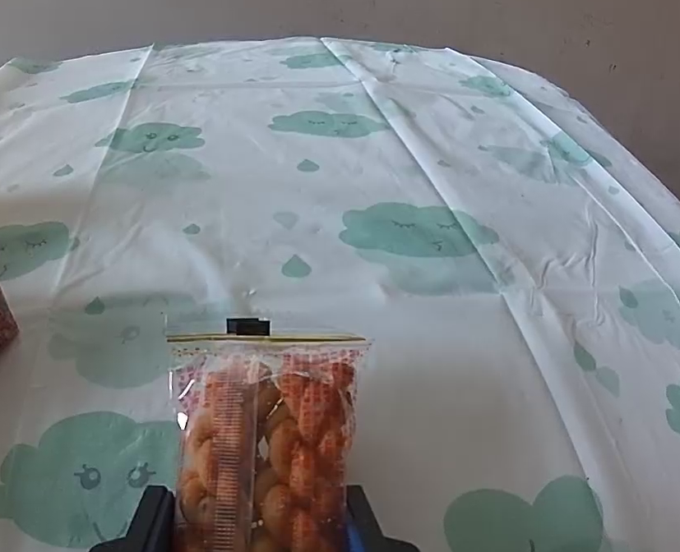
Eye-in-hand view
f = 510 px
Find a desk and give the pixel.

column 423, row 167

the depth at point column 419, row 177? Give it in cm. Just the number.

26.6

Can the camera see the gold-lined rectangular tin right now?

nope

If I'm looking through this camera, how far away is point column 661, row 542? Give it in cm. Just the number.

12.1

